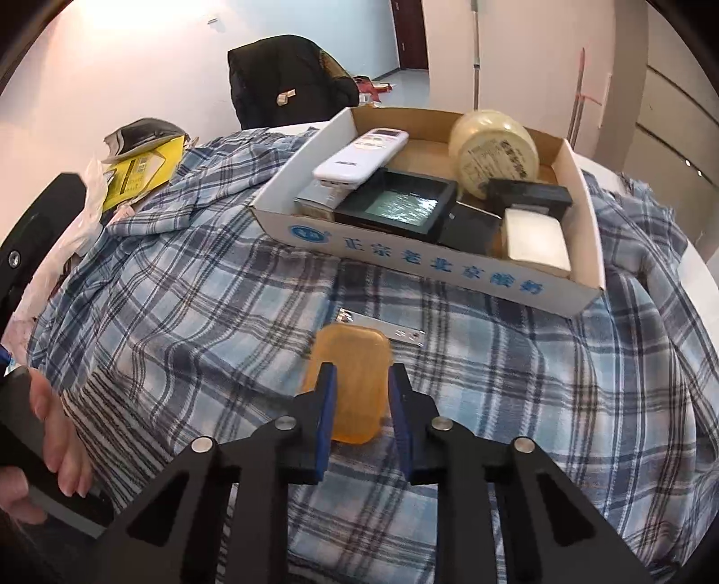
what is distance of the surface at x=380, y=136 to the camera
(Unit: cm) 23.2 cm
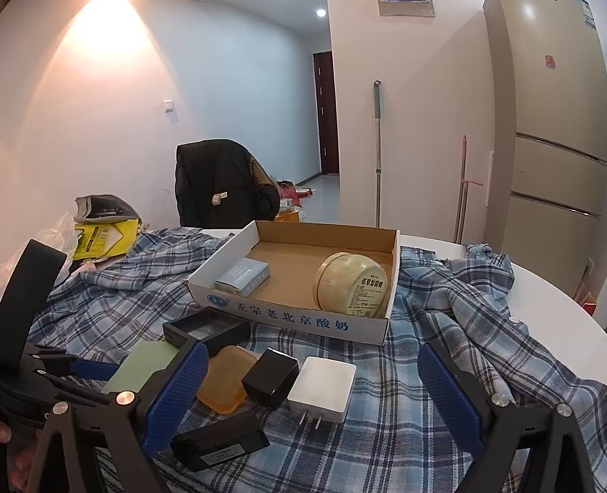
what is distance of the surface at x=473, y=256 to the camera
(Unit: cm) 35.4 cm
